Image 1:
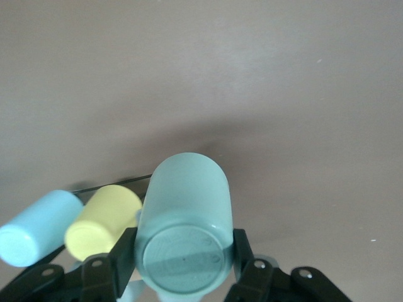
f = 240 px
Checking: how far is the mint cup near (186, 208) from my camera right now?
0.135 m
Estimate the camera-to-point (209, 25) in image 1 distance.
0.360 m
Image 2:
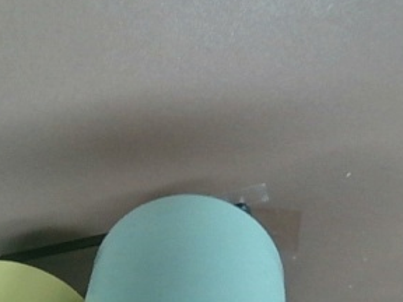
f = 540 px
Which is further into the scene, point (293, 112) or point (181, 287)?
point (293, 112)
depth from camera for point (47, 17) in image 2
0.265 m
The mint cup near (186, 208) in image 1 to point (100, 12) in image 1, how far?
0.364 m
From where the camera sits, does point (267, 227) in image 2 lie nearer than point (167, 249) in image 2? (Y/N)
N
